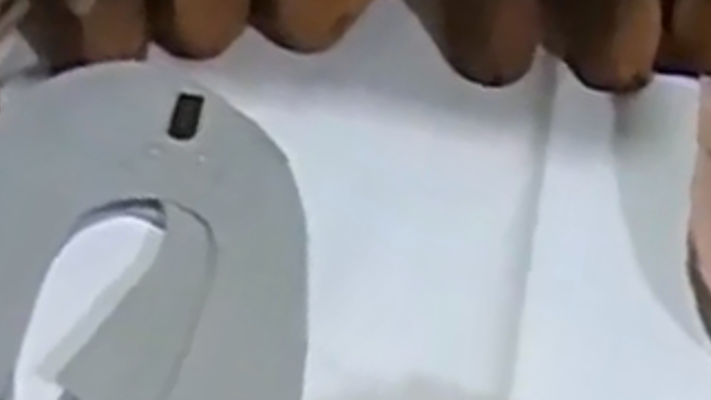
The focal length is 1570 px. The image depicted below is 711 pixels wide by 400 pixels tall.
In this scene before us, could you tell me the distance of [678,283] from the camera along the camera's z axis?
0.62 m

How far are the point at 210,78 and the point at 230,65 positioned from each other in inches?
0.46

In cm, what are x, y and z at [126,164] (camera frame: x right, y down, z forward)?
(-9.5, -1.5, 65.2)

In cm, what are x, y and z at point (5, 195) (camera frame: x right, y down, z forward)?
(-14.1, -0.2, 63.5)

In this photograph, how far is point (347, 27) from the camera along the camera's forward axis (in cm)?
71.0

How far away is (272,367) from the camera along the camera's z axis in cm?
59.4

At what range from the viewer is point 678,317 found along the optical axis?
0.61 meters

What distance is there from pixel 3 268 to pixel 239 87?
0.437ft

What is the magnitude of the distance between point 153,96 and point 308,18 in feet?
0.25

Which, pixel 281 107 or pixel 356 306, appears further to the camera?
pixel 281 107

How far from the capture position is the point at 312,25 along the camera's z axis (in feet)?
2.27

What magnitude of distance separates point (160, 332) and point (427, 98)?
0.546 ft

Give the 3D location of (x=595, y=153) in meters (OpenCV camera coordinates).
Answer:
(0.103, -0.020, 0.668)

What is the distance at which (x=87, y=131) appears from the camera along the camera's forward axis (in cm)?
66.1

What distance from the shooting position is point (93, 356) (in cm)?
60.0

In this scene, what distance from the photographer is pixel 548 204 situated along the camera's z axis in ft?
2.13

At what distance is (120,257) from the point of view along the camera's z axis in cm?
62.5

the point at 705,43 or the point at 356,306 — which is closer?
the point at 356,306

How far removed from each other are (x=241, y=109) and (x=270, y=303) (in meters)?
0.10

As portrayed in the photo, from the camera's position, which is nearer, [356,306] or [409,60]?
[356,306]
